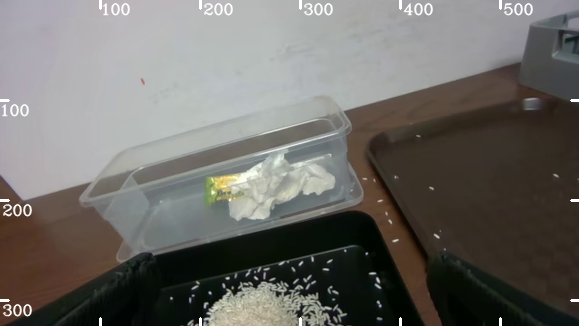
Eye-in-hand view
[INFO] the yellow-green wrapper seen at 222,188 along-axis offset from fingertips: 23.0 centimetres.
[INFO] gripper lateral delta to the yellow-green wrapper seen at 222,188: 8.3 centimetres left.
